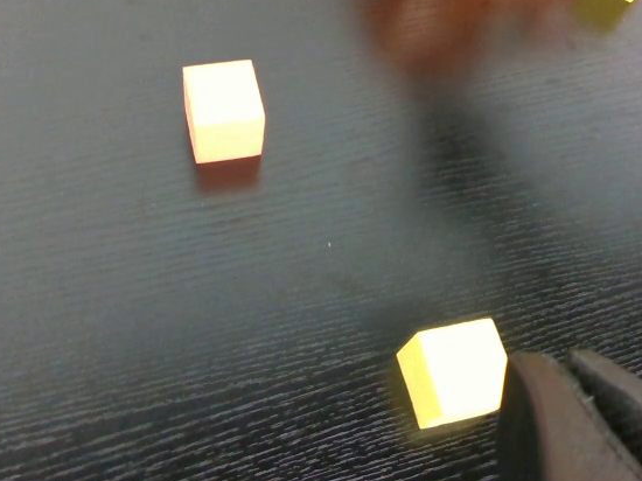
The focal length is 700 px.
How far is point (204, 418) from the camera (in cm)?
32.1
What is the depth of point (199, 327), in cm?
34.0
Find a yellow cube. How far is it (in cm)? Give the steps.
Position in the image: (453, 373)
Edges: (443, 326), (467, 419)
Span in pixels = sqrt((467 - 443)**2 + (419 - 326)**2) = 96 px
Real span ~ 4.0 cm
Distance = focal length * real span / span in pixels = 700 * 4.0 / 96 = 29.2 cm
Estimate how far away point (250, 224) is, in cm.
36.9
